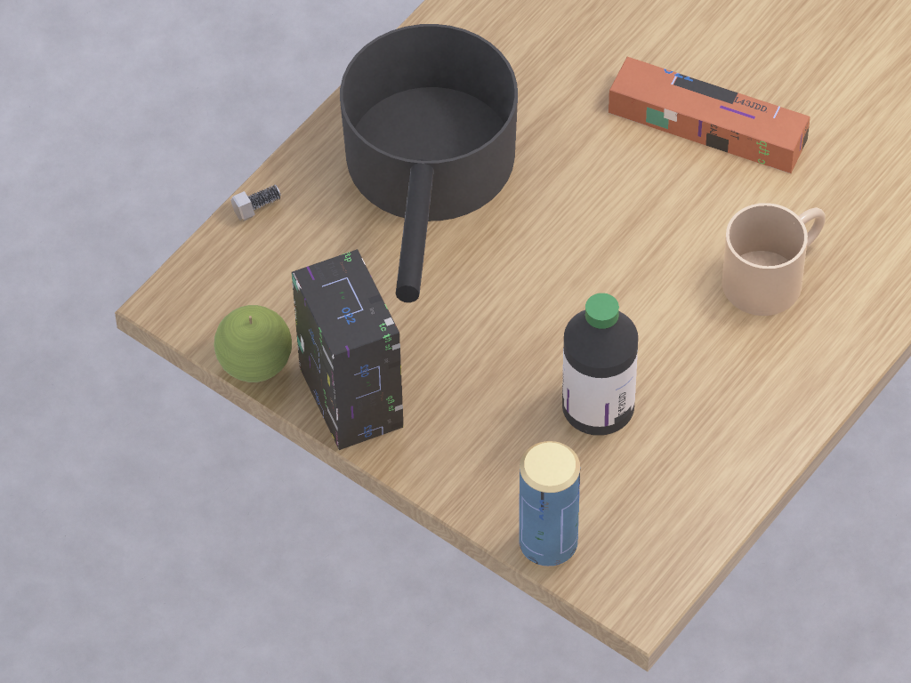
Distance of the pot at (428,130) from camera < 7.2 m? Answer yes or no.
yes

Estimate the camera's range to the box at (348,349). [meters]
approximately 3.15 m

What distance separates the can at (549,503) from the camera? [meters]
approximately 3.11 m

